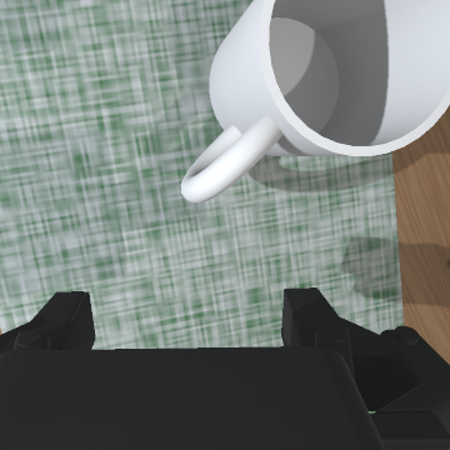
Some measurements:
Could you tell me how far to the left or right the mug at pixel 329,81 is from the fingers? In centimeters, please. 6.5 centimeters right.
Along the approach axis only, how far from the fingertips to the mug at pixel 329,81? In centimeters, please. 11.6 centimeters.
